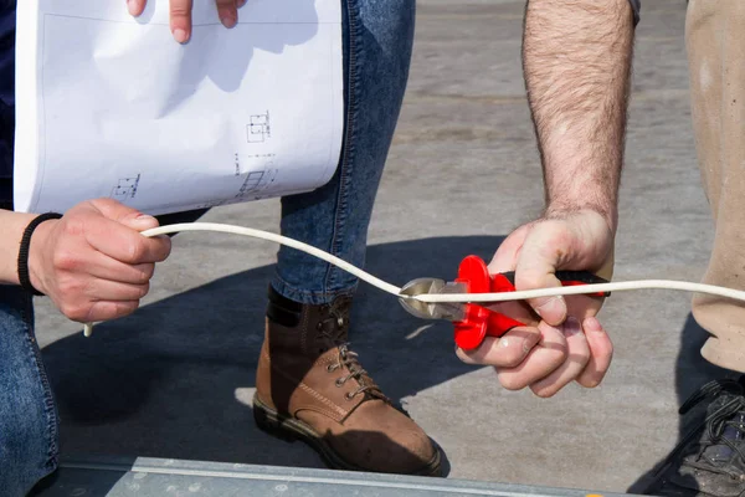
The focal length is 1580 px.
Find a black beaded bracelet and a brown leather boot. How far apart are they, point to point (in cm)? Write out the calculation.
Black beaded bracelet: pixel (25, 251), depth ≈ 136.5 cm
Brown leather boot: pixel (330, 395), depth ≈ 178.6 cm
Difference across the image ≈ 30.2 cm
Depth difference = 178.6 − 136.5 = 42.1 cm
Total distance = √(difference across the image² + depth difference²) = √(30.2² + 42.1²) = 51.8 cm
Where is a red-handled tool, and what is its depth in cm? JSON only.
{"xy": [477, 313], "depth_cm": 128.8}
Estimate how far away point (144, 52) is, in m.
1.48
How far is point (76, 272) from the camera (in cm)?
130.4
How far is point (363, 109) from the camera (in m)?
1.72
